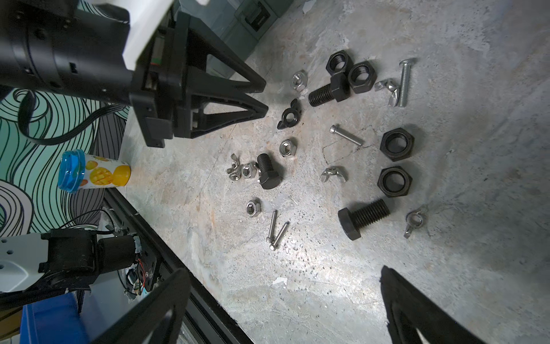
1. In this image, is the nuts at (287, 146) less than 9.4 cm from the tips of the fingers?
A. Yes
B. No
B.
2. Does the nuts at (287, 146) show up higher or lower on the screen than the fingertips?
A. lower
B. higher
B.
